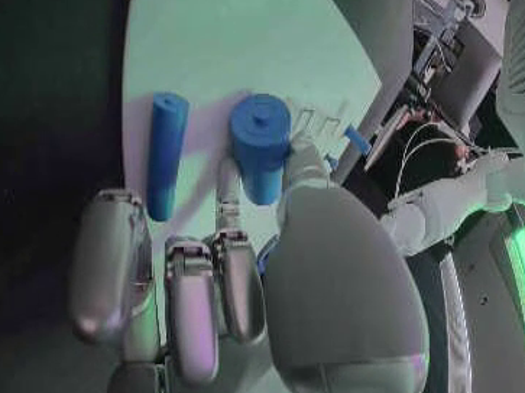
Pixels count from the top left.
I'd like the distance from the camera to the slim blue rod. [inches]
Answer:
Approximately 2.9 in
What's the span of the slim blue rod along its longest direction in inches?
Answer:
Approximately 2.0 in
